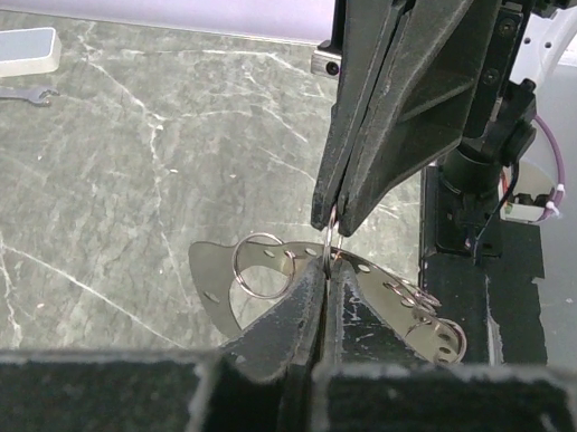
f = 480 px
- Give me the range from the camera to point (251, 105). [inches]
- 24.5 inches
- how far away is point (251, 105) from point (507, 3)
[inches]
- 19.0 inches
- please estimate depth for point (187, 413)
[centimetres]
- 3.3 centimetres
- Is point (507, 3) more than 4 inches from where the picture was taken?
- yes
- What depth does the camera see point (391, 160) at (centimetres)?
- 15.0 centimetres
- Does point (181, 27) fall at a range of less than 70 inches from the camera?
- yes
